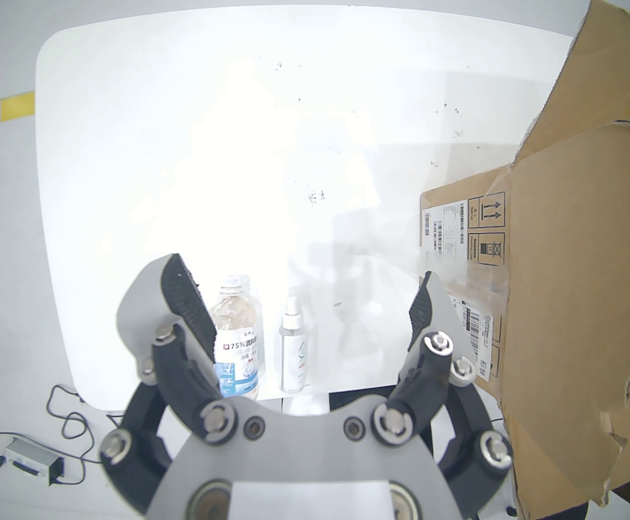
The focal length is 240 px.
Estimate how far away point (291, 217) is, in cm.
34.8
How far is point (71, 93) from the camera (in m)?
0.303
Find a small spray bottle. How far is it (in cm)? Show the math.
Pixel: (292, 351)
Edge pixels: (292, 288), (294, 393)
Span in pixels = √((294 - 292)² + (393 - 288)²) = 105 px
Physical span ≈ 15.4 cm
Depth = focal length × physical span / span in pixels = 240 × 15.4 / 105 = 35.2 cm
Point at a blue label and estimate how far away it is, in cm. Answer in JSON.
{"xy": [235, 339], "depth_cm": 30.1}
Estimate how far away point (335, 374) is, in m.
0.381
